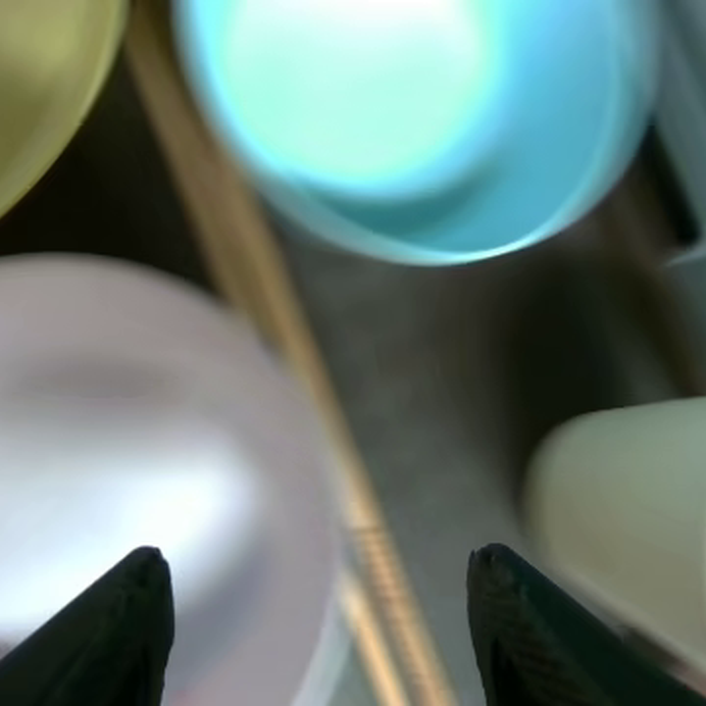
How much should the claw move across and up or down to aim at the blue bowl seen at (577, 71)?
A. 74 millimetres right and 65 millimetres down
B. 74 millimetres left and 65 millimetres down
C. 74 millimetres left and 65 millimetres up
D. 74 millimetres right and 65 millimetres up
D. 74 millimetres right and 65 millimetres up

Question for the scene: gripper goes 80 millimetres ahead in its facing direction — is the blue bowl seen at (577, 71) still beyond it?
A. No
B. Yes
B. Yes

